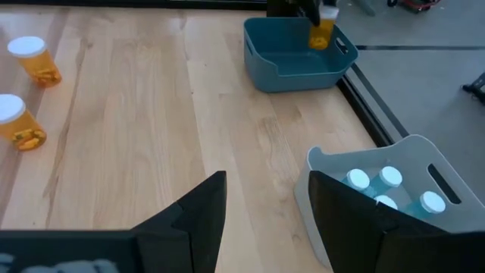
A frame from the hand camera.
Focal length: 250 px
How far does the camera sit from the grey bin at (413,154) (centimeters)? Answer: 35.5 cm.
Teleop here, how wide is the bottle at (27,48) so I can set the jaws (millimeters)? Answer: 45 mm.
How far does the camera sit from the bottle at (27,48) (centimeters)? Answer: 35.3 cm.
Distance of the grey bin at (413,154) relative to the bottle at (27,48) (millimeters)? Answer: 582 mm.
